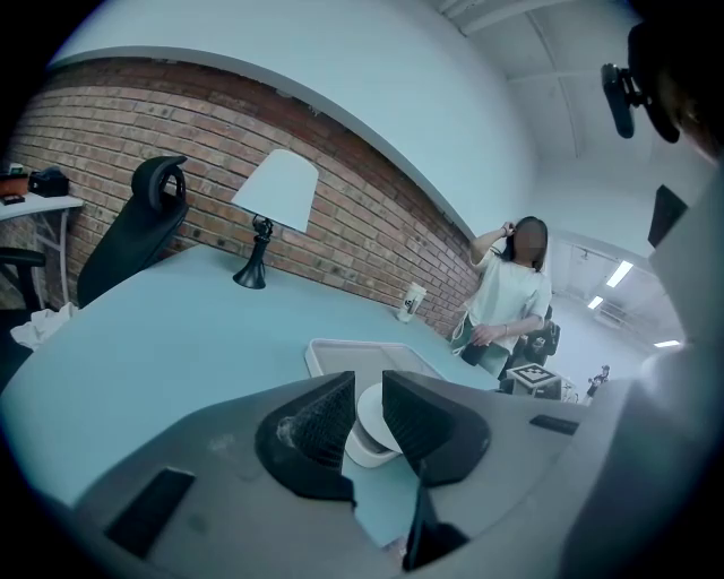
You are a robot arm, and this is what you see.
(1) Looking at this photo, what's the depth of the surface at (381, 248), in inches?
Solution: About 35.3 inches
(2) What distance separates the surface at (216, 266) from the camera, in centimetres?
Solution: About 43.3 centimetres
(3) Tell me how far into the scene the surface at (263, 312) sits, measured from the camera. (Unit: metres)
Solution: About 0.357 metres
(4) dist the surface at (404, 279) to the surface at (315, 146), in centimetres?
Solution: About 84.9 centimetres
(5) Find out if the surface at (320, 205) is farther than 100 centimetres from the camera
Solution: No
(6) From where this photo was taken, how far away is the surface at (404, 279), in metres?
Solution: About 1.049 metres
